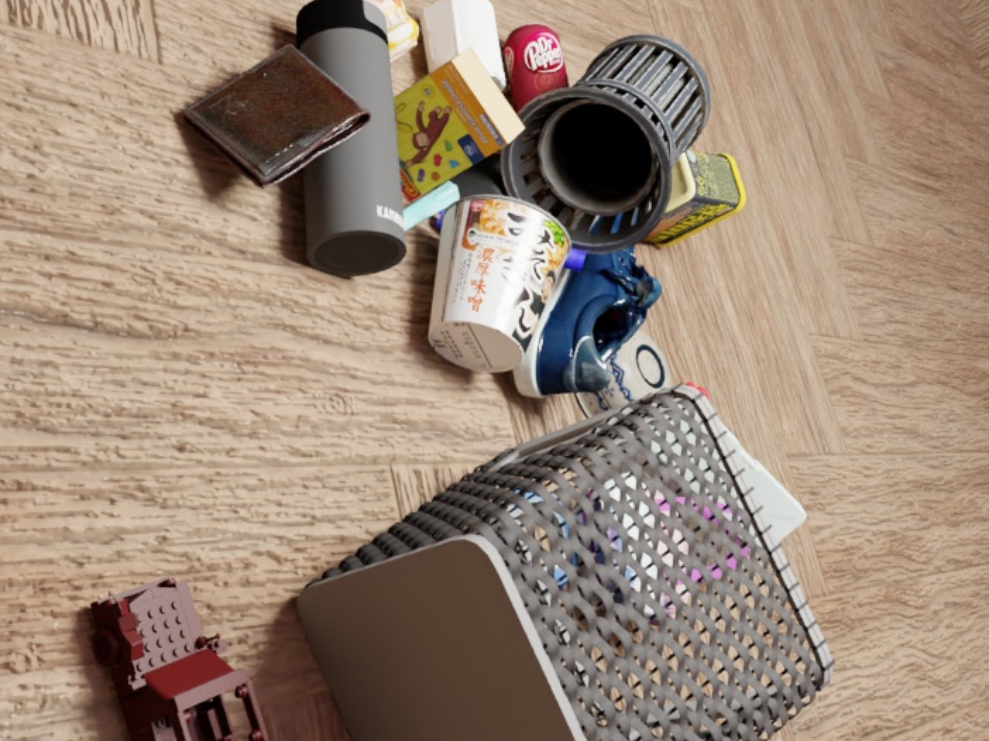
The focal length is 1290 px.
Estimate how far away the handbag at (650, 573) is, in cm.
119.4
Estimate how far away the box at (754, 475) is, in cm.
125.5
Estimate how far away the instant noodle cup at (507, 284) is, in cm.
116.2
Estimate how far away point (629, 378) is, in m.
1.283
